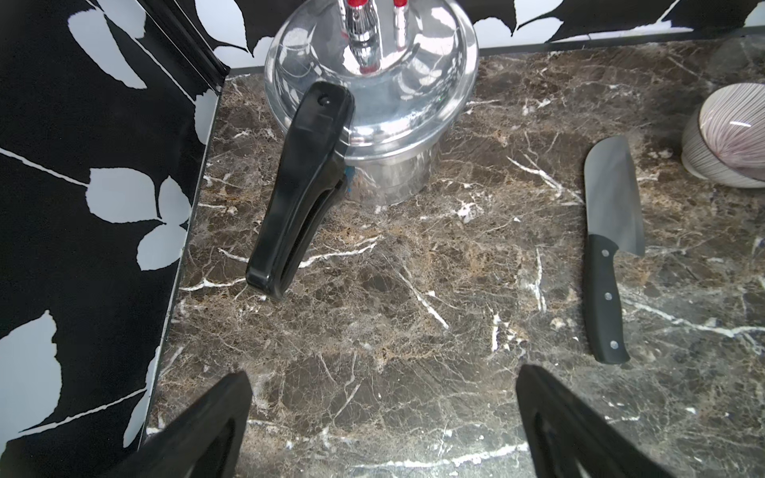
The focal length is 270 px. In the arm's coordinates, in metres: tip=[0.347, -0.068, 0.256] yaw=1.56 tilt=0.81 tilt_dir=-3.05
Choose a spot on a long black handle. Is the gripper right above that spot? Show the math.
Long black handle: pixel (302, 193)
Where the gripper would land: (399, 348)
Error right in the image ~ -0.065 m
Error up in the image ~ 0.110 m
Image right, in the arm's axes = (cos(yaw), sin(yaw)) = (cos(1.56), sin(1.56)) = (0.011, 1.000)
Image up, in the arm's axes = (-sin(yaw), cos(yaw)) = (-1.000, 0.011)
Move = error right * image right + error up * image up = -0.065 * (0.011, 1.000) + 0.110 * (-1.000, 0.011) = (-0.111, -0.064) m
Target = tip + move = (0.347, -0.068) + (-0.111, -0.064) = (0.236, -0.132) m
Length of the move = sqrt((-0.111)**2 + (-0.064)**2) = 0.128 m
Lined up (within 0.02 m)? 0.128 >= 0.02, so no
